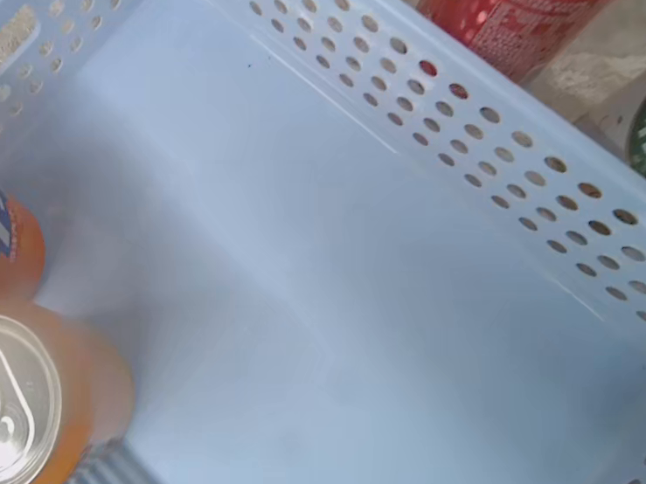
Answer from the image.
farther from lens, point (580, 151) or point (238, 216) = point (238, 216)
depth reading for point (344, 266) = 30.4 centimeters
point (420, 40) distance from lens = 24.8 centimeters
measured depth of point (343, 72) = 29.4 centimeters
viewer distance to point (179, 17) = 31.7 centimeters
